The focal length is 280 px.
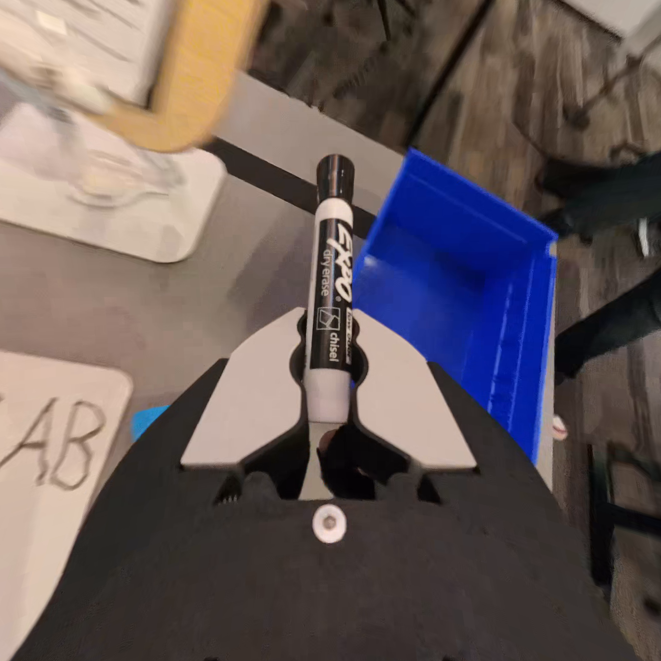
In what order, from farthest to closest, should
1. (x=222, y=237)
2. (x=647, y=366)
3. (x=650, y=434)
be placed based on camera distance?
(x=647, y=366) > (x=650, y=434) > (x=222, y=237)

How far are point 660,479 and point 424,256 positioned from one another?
1.964 meters

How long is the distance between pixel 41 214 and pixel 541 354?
0.536 m

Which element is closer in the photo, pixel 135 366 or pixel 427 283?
pixel 135 366

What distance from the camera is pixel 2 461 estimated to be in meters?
0.228

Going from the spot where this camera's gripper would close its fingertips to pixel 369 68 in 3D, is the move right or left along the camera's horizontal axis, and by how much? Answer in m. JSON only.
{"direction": "right", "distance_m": 0.244}

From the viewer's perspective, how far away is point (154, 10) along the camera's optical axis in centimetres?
14.6

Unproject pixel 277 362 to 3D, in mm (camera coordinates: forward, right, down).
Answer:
(93, -18, 11)

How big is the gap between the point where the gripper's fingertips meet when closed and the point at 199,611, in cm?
11.7

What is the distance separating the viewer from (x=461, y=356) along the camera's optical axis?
37.3cm

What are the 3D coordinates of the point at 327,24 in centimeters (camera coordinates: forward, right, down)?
(171.9, -1.8, -189.4)

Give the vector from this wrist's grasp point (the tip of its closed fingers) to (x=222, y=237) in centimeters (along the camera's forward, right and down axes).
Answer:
(19.3, -13.1, -10.6)

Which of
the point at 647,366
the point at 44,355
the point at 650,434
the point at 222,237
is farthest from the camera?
the point at 647,366

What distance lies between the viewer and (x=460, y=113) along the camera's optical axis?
6.047ft

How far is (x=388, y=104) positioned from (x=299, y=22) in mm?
724

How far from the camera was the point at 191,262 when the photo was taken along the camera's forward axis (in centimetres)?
31.8

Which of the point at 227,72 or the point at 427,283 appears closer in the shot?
the point at 227,72

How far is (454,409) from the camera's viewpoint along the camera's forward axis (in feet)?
0.254

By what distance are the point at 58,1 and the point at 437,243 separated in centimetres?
40.3

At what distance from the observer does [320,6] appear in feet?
5.760

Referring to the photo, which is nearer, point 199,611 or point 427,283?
point 199,611

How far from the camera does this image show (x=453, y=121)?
179.6 centimetres

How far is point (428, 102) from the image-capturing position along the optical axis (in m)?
1.538

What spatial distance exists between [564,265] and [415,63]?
5.392 ft

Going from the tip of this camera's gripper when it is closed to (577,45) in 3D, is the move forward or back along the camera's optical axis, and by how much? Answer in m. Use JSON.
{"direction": "forward", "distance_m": 2.516}

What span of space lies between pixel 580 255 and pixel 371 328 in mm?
2291

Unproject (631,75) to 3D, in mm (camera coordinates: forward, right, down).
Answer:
(2786, 3021, -2557)
